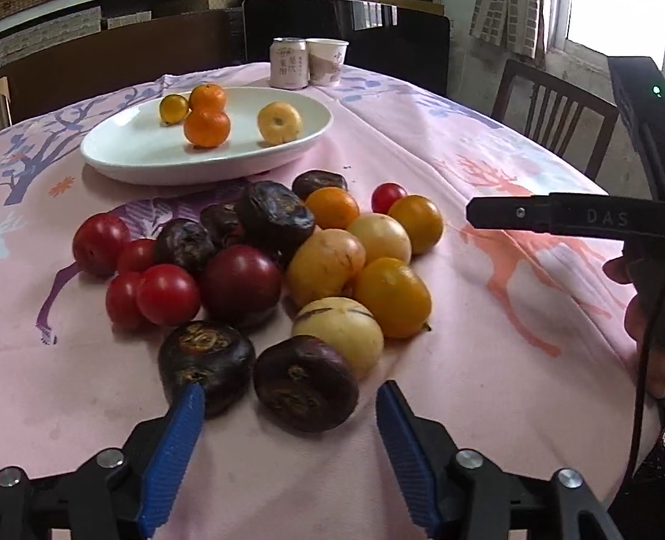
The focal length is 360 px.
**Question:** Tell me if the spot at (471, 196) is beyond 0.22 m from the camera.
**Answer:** yes

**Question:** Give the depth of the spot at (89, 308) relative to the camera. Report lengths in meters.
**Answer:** Close to 0.175 m.

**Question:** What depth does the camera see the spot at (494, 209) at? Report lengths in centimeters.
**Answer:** 19.4 cm or so.

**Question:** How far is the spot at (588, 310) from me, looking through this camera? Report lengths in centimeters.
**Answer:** About 20.3 cm.

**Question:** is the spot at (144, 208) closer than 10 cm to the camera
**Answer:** no

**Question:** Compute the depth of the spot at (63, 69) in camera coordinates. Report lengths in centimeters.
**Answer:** 83.0 cm from the camera.

